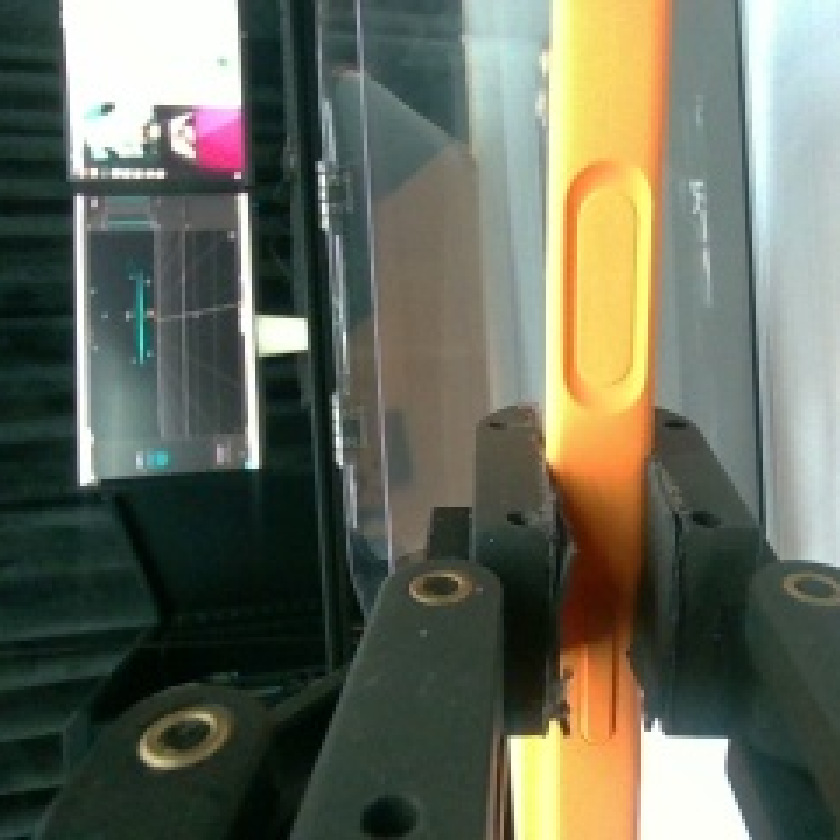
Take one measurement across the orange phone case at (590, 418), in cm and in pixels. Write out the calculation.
Actual size: about 1.2 cm
Opposite edges: (546, 417), (648, 421)
Size in pixels = sqrt((648 - 546)^2 + (421 - 417)^2) = 102 px
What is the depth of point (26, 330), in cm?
177.6
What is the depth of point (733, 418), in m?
0.20
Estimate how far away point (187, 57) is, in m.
1.53
